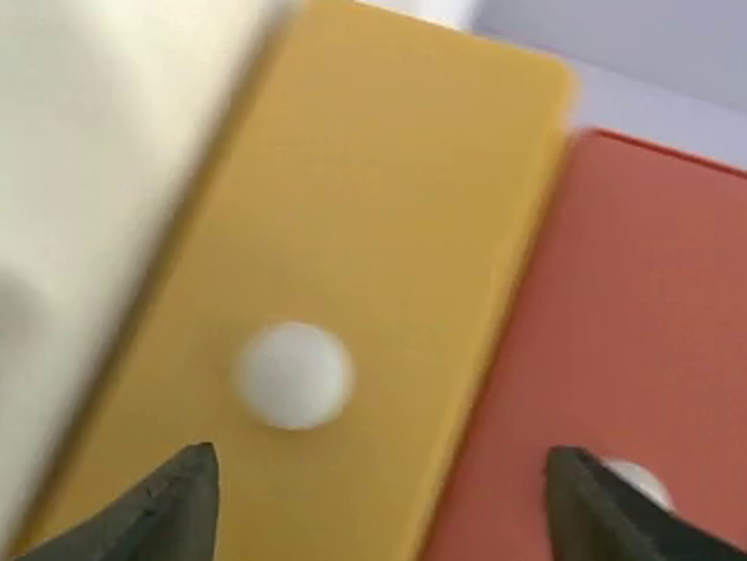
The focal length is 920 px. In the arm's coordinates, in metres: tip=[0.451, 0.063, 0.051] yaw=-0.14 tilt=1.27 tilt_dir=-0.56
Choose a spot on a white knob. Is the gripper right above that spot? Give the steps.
White knob: pixel (294, 373)
Spot straight below the gripper: (26, 348)
Gap right in the image ≈ 0.015 m
Gap up in the image ≈ -0.022 m
Image right, in the arm's axes = (cos(yaw), sin(yaw)) = (cos(-0.14), sin(-0.14)) = (0.990, -0.140)
Image up, in the arm's axes = (-sin(yaw), cos(yaw)) = (0.140, 0.990)
Move = gap right × image right + gap up × image up = 0.015 × (0.990, -0.140) + (-0.022) × (0.140, 0.990) = (0.012, -0.024) m
New position = tip + move = (0.451, 0.063) + (0.012, -0.024) = (0.463, 0.039) m
Length of the move = √(0.012² + (-0.024)²) = 0.027 m
Lined up (within 0.02 m)? 0.027 ≥ 0.02, so no
